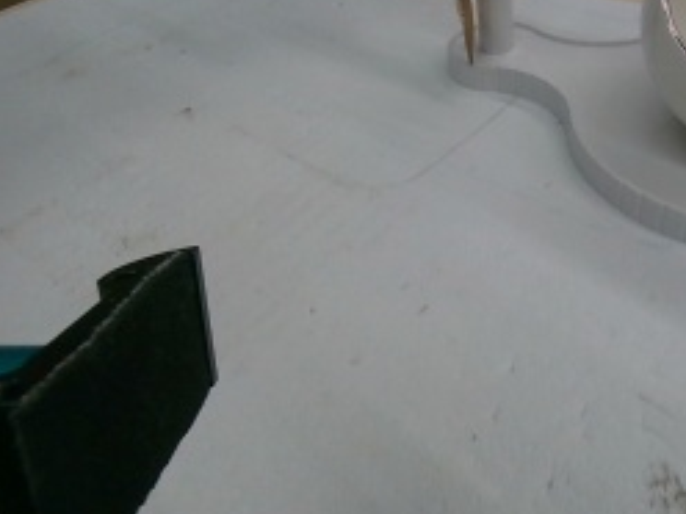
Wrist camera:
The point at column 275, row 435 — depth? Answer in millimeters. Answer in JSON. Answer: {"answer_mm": 206}
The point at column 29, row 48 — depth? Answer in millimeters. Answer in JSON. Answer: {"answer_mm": 504}
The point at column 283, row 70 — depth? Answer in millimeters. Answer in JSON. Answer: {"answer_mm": 395}
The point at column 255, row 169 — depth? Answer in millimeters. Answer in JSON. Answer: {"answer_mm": 319}
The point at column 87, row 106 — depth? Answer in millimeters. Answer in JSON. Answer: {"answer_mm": 410}
